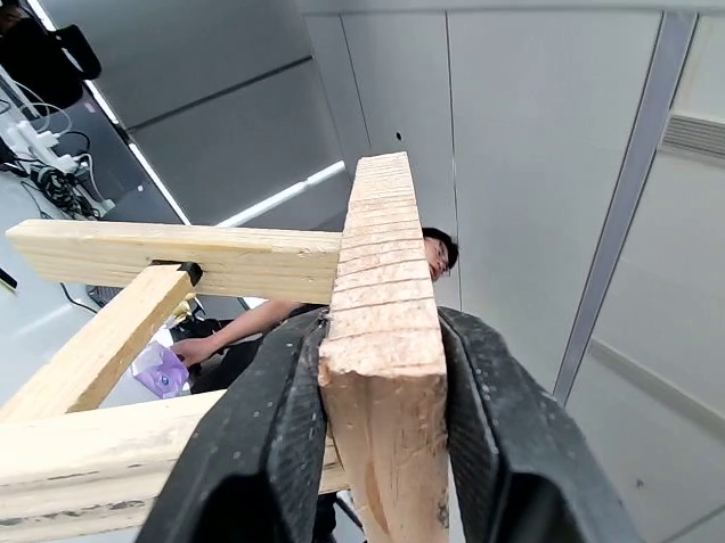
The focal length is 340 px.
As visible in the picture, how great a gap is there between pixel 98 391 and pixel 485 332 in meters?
0.132

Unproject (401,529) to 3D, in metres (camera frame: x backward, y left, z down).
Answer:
(-0.094, -0.011, 0.074)

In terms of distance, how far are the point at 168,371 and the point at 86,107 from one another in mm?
1000

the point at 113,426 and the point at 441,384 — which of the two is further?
the point at 113,426

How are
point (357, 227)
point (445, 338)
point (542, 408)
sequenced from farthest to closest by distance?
point (357, 227) > point (445, 338) > point (542, 408)

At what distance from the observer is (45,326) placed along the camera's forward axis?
22.02 inches

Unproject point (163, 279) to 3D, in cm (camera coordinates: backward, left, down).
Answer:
(-15.6, 8.7, 0.4)

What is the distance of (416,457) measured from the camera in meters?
0.079

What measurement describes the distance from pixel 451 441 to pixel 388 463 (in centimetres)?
1.8

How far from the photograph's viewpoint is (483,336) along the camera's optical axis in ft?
0.232

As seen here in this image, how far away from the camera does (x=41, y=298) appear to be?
606 millimetres

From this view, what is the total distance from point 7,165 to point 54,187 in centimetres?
13.8

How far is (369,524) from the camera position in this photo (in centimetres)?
9.5

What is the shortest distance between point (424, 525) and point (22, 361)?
1.918 ft

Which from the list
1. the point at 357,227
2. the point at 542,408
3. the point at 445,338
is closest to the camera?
the point at 542,408

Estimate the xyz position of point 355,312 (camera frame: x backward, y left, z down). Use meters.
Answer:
(-0.086, 0.002, 0.010)

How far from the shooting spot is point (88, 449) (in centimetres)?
8.8

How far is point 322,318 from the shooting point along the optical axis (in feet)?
0.285

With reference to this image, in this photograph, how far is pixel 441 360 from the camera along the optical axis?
69mm

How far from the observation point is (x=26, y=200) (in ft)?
2.679

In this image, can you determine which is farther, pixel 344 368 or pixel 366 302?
pixel 366 302

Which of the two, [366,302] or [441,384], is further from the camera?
[366,302]

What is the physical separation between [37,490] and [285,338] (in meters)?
0.078
